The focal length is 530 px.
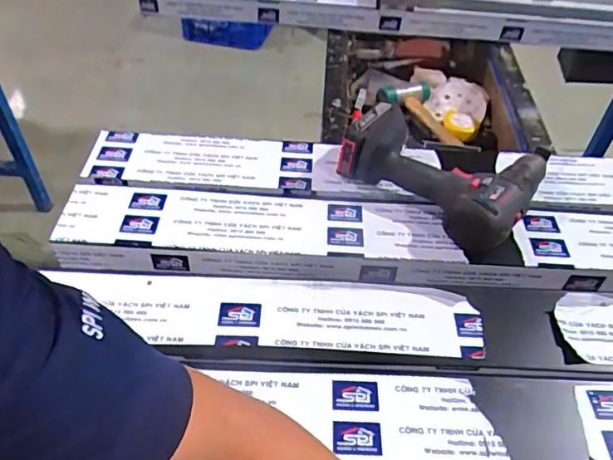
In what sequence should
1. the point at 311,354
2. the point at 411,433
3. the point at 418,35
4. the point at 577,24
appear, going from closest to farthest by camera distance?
the point at 411,433 → the point at 311,354 → the point at 577,24 → the point at 418,35

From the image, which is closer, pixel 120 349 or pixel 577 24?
pixel 120 349

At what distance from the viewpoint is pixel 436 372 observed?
532 mm

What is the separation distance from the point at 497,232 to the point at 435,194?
10.2 centimetres

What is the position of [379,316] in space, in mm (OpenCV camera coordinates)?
(78, 93, 570)

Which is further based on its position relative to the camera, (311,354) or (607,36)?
(607,36)

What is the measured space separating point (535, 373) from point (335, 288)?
0.22 meters

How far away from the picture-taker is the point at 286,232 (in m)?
0.66

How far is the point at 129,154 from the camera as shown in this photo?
2.452ft

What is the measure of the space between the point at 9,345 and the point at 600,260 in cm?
64.3

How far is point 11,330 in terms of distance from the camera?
0.734ft

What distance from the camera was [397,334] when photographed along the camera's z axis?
558 mm

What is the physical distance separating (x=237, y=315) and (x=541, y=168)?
443 mm

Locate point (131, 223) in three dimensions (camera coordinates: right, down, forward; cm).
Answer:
(-21.5, -0.8, 65.5)

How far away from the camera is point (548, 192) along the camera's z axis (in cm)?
72.6

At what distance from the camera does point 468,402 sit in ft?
1.67

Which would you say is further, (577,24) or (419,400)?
(577,24)

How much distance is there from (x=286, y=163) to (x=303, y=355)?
0.31 metres

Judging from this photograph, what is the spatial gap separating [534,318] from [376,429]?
221mm

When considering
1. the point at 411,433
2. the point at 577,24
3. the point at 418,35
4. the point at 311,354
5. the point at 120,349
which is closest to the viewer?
the point at 120,349

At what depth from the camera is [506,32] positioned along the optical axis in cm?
111.5

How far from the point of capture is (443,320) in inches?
22.50

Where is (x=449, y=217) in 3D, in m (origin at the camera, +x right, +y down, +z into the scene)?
(0.169, -0.015, 0.629)
